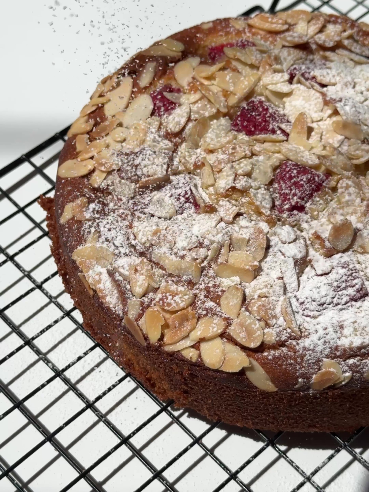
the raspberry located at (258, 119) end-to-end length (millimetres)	22
